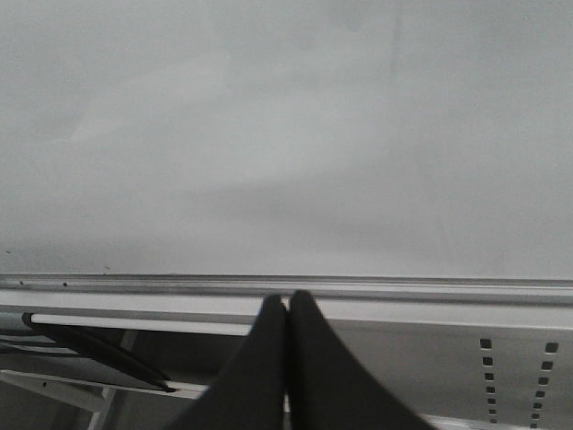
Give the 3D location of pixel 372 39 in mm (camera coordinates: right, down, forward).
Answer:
(24, -49, 125)

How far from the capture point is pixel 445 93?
0.451 ft

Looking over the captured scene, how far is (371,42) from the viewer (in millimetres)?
126

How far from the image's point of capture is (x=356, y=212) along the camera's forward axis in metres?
0.205

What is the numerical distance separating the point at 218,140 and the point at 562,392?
0.368 meters

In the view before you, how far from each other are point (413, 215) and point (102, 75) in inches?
5.38

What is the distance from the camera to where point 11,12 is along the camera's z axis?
142 mm

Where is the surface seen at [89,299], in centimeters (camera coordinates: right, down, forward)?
(-16.7, 7.2, 38.8)

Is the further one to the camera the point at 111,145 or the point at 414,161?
the point at 111,145

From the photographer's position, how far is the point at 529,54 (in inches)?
4.79

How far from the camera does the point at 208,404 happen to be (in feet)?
0.226

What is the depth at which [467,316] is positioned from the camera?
0.281 m

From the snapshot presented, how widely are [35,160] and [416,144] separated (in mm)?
172

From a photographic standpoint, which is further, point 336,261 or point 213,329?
point 213,329

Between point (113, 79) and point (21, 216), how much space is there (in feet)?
0.497

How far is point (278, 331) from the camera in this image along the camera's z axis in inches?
3.63

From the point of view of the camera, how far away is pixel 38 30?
0.480 feet

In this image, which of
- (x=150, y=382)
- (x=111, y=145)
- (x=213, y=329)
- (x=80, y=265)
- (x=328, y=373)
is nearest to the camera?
(x=328, y=373)

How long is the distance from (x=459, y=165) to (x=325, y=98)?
0.057 m

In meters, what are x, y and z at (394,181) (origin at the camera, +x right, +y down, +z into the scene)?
(0.043, -0.013, 0.181)

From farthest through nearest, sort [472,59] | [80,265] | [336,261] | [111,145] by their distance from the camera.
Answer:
[80,265] → [336,261] → [111,145] → [472,59]

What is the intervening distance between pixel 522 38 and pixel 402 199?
8.4 centimetres

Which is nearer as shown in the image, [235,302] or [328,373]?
[328,373]
